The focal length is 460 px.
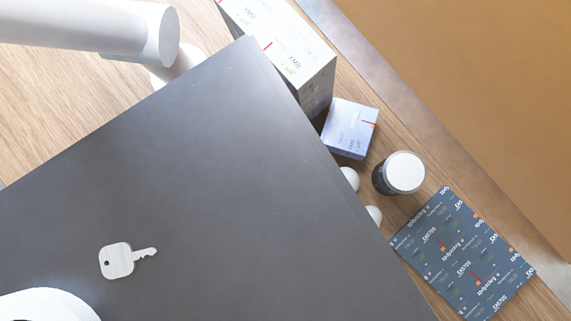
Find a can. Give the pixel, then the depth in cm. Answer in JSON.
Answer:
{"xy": [399, 174], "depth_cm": 55.5}

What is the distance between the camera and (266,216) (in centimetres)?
33.8

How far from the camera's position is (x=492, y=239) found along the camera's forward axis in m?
0.66

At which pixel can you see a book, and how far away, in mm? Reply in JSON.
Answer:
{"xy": [461, 256], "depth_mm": 658}

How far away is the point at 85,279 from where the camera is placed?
1.126 feet

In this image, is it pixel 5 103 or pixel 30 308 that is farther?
pixel 5 103

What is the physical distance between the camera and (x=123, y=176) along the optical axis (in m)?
0.35

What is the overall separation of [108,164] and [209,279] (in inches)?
4.55

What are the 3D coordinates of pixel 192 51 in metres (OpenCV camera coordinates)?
(-0.139, -0.163, 0.692)

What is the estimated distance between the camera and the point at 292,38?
490 millimetres

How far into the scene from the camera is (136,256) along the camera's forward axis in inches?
13.34

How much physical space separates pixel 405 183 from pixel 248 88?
27.9 cm

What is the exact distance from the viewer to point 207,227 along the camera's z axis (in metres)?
0.34

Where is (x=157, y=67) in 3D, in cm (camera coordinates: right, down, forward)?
(-16.1, -11.6, 58.3)

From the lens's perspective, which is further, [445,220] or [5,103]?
[5,103]

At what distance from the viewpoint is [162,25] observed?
50.5 centimetres

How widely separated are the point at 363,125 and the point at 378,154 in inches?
3.03

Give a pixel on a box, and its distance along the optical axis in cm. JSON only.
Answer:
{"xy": [287, 48], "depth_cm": 49.0}

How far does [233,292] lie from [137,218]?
0.293 feet

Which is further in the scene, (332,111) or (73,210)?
(332,111)
